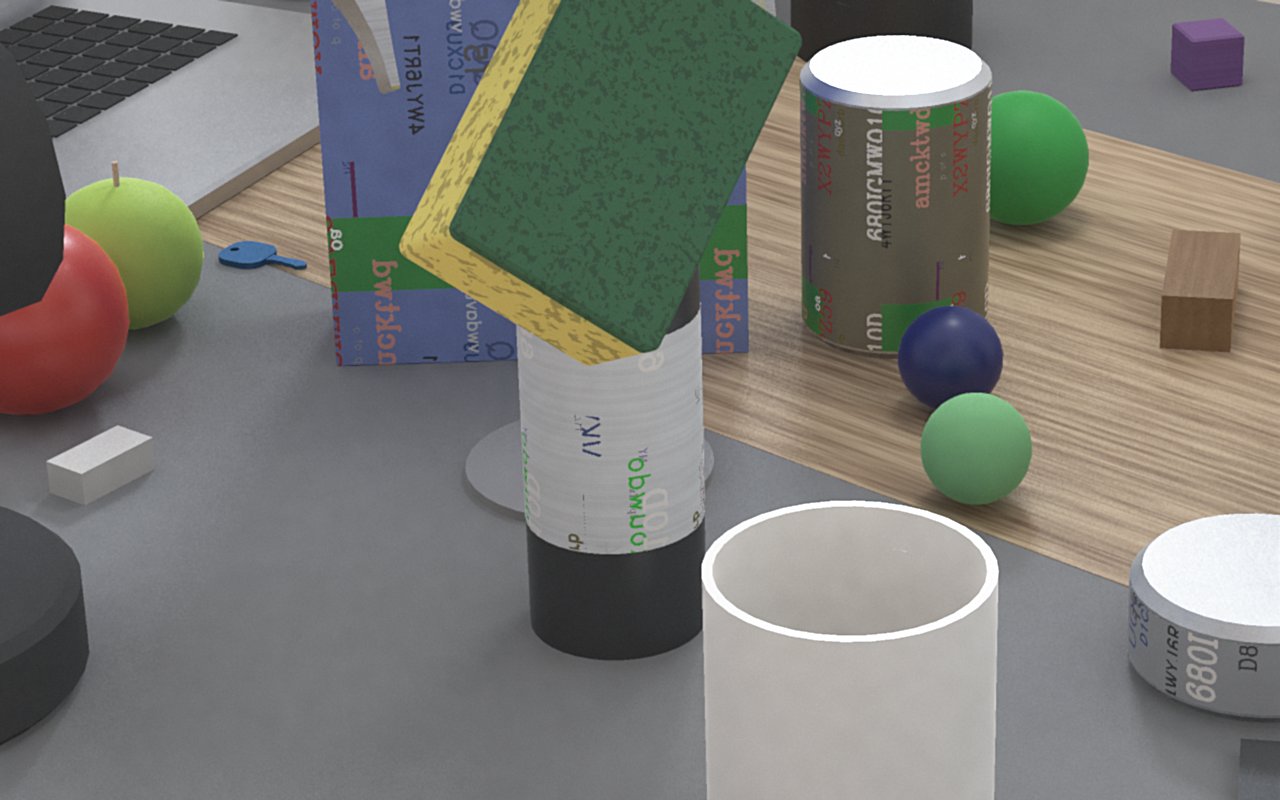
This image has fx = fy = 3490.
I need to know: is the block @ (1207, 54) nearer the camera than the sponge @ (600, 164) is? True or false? false
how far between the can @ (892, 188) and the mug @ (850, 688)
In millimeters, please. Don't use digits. three hundred eighty millimetres
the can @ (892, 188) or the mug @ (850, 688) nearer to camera the mug
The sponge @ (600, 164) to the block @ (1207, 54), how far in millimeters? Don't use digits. eight hundred seventy-eight millimetres
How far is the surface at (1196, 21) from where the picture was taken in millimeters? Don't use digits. one thousand six hundred thirty-five millimetres
